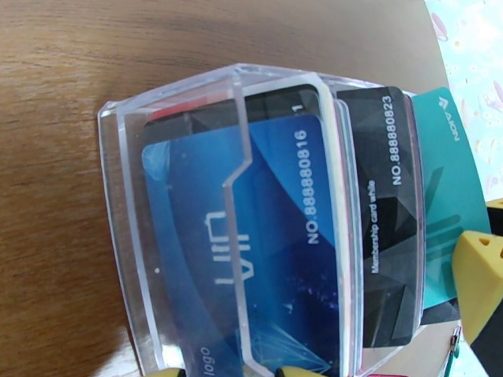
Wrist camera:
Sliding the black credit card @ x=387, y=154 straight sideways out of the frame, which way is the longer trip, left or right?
left
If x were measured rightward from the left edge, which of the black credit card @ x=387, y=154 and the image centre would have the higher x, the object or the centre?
the object
